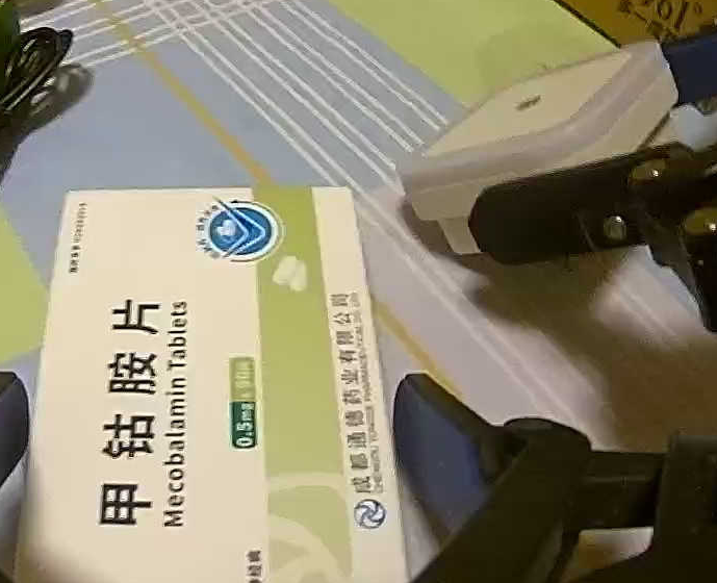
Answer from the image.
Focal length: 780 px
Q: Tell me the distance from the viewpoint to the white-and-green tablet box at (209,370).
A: 6.1 in
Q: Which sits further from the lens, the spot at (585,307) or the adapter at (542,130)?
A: the spot at (585,307)
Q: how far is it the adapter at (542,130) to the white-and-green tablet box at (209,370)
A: 3.5 in
